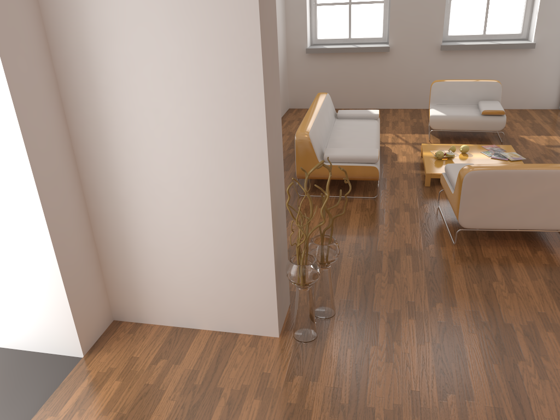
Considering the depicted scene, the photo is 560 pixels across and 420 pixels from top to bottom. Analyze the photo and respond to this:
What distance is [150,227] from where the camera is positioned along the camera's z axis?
283cm

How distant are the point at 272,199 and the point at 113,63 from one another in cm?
107

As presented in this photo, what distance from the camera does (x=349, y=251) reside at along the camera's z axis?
3881mm

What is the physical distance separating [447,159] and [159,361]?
378 centimetres

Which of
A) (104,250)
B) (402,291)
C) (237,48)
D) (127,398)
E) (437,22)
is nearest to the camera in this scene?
(237,48)

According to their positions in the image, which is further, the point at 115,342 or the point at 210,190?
the point at 115,342

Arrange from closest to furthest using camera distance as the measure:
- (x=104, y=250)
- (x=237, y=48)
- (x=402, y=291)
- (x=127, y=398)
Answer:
(x=237, y=48), (x=127, y=398), (x=104, y=250), (x=402, y=291)

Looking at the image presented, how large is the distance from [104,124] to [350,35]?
6341 mm

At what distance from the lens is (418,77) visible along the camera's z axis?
7.80m

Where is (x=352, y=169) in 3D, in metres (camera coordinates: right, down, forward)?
(0.70, -0.39, 4.70)

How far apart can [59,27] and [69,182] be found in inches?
31.7

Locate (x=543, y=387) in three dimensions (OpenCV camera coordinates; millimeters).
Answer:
(1369, 920, 2515)

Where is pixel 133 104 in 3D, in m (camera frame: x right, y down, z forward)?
(-0.76, -0.55, 2.52)

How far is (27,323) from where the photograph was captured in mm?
2881

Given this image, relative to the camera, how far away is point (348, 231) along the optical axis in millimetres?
4197

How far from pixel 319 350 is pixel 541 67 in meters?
6.57

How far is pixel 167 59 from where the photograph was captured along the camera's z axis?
2.38m

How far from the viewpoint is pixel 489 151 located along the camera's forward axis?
17.8 feet

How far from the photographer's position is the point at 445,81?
21.8 feet

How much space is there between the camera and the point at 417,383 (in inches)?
102

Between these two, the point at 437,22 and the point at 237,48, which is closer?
the point at 237,48

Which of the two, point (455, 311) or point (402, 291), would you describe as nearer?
point (455, 311)

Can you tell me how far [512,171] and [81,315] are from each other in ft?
10.1
